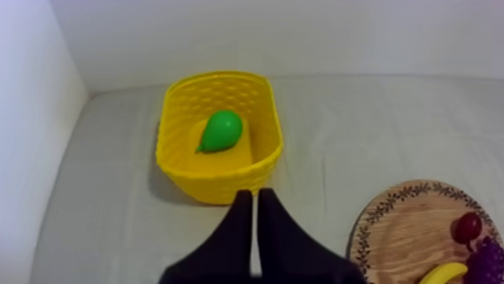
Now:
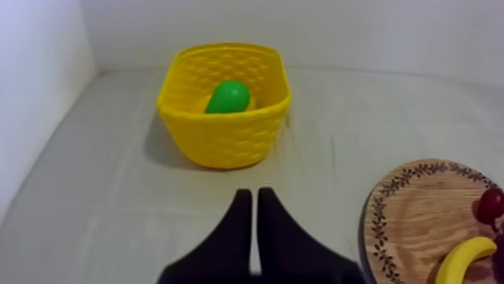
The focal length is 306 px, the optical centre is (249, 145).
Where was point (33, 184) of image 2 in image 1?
[50, 227]
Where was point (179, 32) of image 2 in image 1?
[165, 51]
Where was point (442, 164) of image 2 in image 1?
[426, 185]
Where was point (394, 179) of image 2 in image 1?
[379, 205]
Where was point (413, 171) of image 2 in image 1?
[397, 195]
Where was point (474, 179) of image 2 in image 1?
[455, 198]
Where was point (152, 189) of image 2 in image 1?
[162, 228]
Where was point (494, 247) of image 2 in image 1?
[464, 270]
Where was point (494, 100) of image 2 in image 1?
[483, 99]
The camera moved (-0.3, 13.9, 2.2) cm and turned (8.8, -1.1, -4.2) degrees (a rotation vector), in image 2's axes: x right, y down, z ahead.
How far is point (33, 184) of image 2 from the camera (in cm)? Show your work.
In image 1: (50, 227)
Lens distortion: too large to triangulate
Depth by eye ≈ 45.5 cm
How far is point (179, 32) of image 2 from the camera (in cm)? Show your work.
In image 1: (165, 51)
Lens distortion: too large to triangulate
Depth by eye ≈ 66.5 cm
